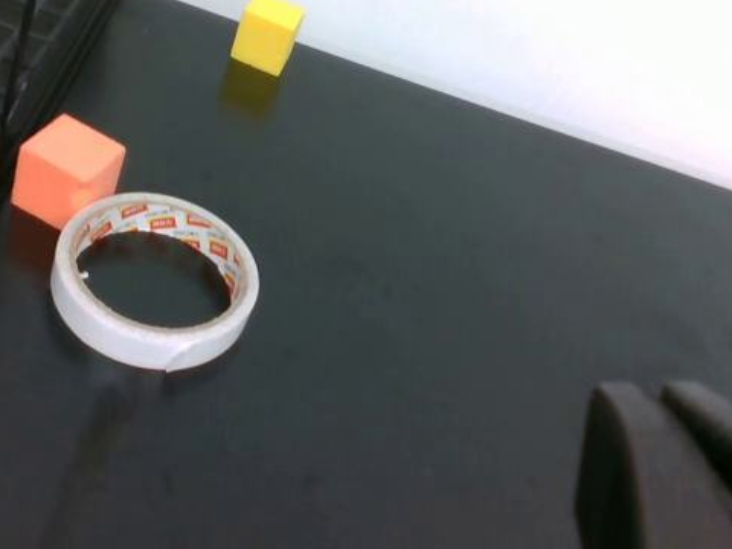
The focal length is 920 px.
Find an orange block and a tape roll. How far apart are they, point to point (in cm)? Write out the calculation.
Orange block: at (69, 166), depth ≈ 43.4 cm
Tape roll: at (138, 343), depth ≈ 39.9 cm
Offset across the image ≈ 8.6 cm
Depth offset = 43.4 - 39.9 = 3.5 cm
Total distance = √(offset across the image² + depth offset²) = √(8.6² + 3.5²) = 9.3 cm
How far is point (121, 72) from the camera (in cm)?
56.6
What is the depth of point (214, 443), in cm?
39.1
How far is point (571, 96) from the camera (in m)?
0.691
